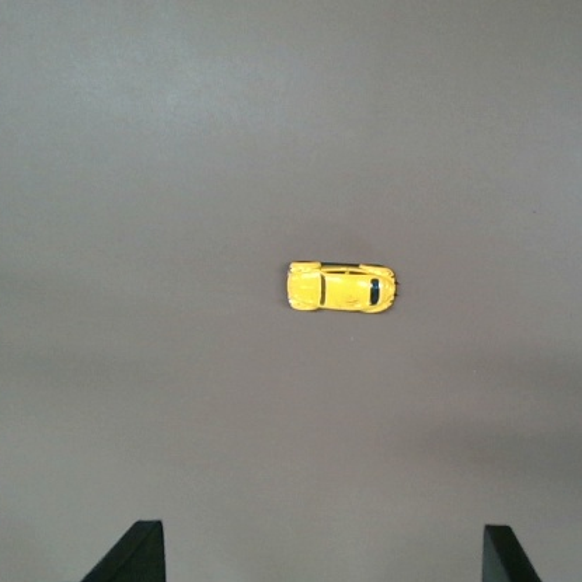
The width across the car works out to 45 mm.
The car appears at a camera distance of 519 mm.
The length of the car is about 107 mm.
